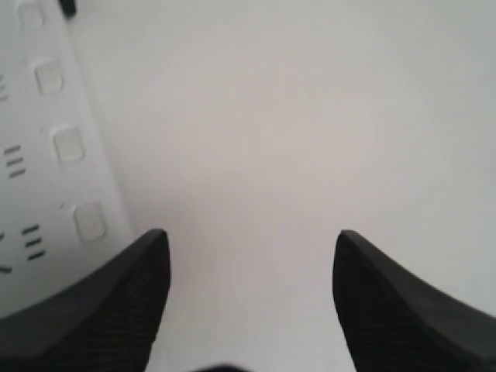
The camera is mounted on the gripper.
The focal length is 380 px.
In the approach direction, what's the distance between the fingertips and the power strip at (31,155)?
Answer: 8.3 centimeters.
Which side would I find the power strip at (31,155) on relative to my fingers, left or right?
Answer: Left.
